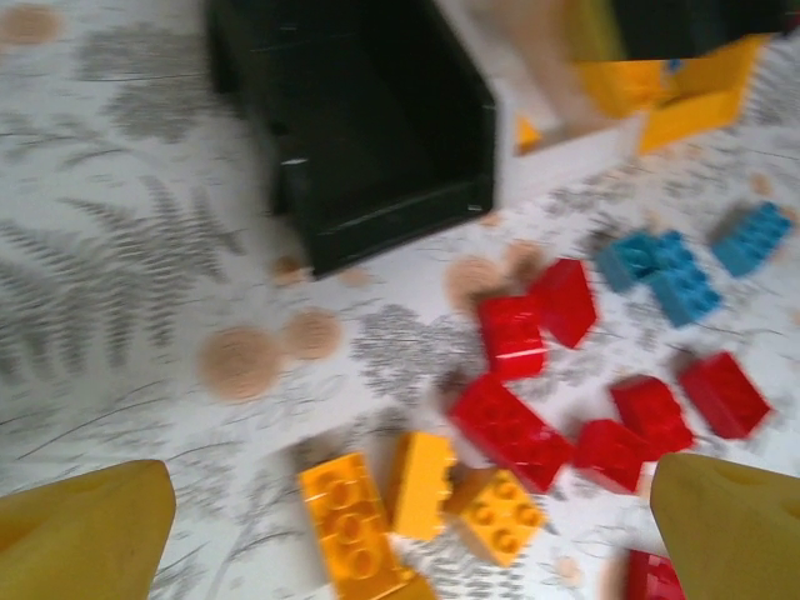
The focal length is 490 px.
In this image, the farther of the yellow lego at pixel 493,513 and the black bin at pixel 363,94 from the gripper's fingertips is the black bin.
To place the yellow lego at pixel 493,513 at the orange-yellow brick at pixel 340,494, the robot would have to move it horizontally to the left in the image.
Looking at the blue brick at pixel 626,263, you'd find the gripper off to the left in this shot.
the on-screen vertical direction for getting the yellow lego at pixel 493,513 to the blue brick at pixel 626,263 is up
